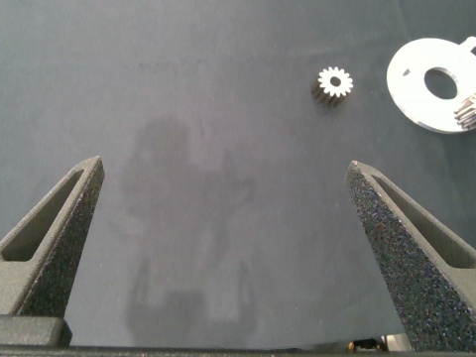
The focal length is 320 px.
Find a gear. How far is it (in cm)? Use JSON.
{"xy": [333, 83], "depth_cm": 40.1}
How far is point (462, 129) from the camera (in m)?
0.401
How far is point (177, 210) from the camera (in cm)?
36.1
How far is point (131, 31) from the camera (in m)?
0.424
